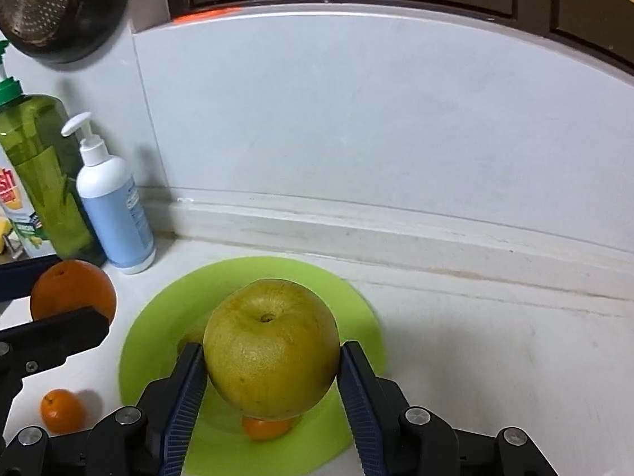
What gripper opening do I need for the big green apple-like fruit? Use a full sentence. -> To fit around the big green apple-like fruit, the fingers should spread 0.045 m.
Tell me which of the green plate and the dish soap bottle near [105, 185] sits nearer to the lens. Use a full sentence. -> Of the two, the green plate and the dish soap bottle near [105, 185], the one nearest the camera is the green plate.
Tell me the distance from the viewpoint to the big green apple-like fruit. Use a full sentence. -> From the look of it, the big green apple-like fruit is 0.101 m from the camera.
